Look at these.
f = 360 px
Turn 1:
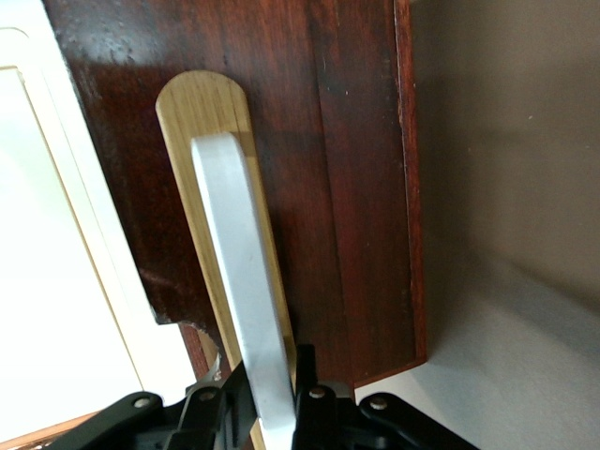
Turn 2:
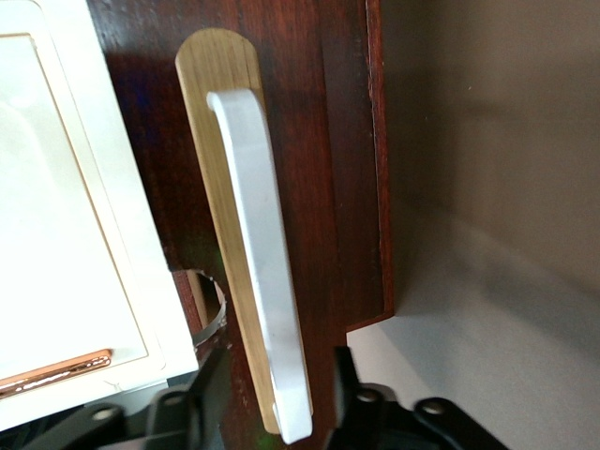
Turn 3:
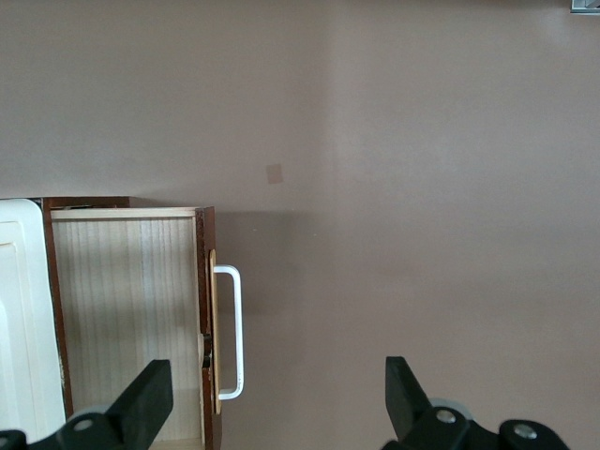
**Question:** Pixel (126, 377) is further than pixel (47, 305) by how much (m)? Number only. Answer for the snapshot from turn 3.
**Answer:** 0.087

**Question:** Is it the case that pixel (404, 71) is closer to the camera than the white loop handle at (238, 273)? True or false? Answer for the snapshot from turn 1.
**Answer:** False.

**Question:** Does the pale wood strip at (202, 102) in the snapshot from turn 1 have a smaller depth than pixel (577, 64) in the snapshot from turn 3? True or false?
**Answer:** True.

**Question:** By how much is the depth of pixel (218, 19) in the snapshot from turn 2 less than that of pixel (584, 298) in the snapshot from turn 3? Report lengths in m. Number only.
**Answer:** 0.507

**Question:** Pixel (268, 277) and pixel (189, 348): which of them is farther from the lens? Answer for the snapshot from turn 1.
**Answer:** pixel (189, 348)

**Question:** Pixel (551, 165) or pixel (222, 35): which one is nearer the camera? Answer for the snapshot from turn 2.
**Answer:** pixel (222, 35)

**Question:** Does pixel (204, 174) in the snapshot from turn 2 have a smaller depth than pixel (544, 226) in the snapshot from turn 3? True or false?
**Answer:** True.

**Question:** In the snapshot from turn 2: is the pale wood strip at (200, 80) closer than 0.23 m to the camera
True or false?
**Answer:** True.

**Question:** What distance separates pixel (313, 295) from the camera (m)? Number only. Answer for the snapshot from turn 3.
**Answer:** 0.608

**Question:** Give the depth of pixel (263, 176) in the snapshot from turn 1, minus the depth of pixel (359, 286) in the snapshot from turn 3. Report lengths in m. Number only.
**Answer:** -0.430

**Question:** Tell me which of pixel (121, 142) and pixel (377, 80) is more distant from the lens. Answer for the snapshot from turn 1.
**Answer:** pixel (377, 80)

